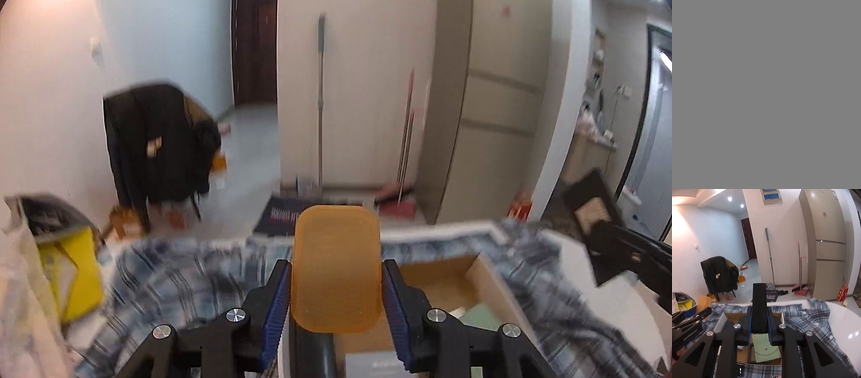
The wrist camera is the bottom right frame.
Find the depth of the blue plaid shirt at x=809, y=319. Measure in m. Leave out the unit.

0.289

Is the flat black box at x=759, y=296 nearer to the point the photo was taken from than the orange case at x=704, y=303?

Yes.

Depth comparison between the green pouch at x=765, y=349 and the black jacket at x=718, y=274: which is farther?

black jacket

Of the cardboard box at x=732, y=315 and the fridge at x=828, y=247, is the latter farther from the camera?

Yes.

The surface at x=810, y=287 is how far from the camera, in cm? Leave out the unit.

144.5

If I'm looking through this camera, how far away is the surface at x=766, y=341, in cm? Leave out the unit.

22.3

